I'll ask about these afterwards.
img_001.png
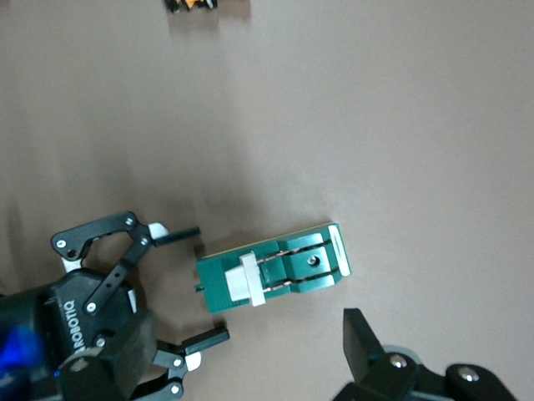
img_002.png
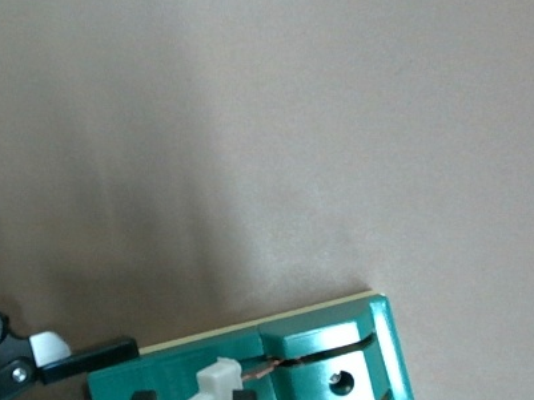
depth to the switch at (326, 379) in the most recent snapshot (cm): 17.4
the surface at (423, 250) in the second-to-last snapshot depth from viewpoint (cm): 28.5
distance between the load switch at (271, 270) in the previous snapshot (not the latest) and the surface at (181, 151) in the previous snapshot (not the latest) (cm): 13.1
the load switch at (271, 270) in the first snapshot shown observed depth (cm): 25.4
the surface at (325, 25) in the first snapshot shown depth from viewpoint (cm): 29.1
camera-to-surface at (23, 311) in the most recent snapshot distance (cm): 21.1
